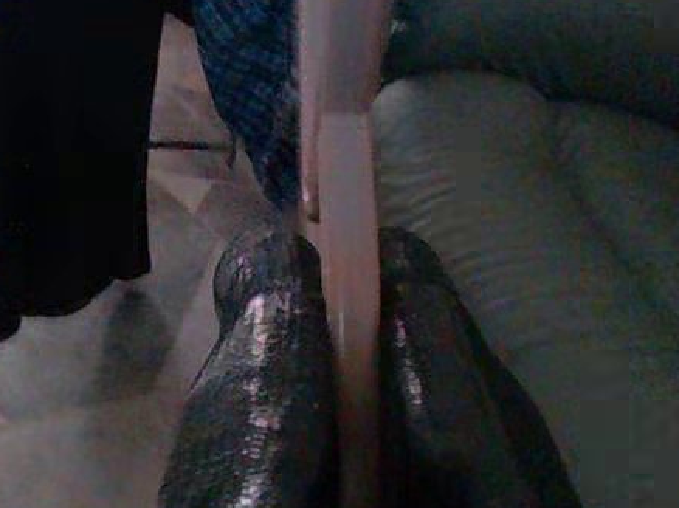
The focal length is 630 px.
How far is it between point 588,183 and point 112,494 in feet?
2.239

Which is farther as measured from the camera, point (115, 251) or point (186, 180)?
point (186, 180)

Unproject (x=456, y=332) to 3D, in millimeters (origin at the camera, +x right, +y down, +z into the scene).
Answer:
(12, 8, 69)

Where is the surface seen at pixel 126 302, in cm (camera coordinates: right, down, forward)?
(-32.6, 7.4, 93.4)

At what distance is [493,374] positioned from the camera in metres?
0.068

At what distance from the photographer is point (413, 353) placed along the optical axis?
0.214 ft

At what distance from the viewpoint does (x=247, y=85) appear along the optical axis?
0.598 meters

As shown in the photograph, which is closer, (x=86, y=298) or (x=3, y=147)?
(x=3, y=147)

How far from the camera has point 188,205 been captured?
109.1 cm

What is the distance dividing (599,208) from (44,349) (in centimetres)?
73.7

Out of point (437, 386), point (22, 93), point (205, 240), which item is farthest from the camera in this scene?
point (205, 240)

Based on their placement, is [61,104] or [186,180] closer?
[61,104]

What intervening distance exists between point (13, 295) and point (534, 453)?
25.19 inches

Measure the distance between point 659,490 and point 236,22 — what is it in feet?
1.668

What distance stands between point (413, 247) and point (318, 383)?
25 millimetres

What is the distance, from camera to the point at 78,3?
1.667 feet

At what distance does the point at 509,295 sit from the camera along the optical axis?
1.833 ft

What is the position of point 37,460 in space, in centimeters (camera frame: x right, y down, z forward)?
(-38.2, 26.2, 77.2)

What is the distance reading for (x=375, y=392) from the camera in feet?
0.227

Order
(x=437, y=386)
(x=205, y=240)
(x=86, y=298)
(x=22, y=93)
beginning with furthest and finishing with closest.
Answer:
(x=205, y=240) → (x=86, y=298) → (x=22, y=93) → (x=437, y=386)

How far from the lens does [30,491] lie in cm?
75.1

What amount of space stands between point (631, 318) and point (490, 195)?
164mm

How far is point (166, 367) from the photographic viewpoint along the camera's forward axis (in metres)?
0.890
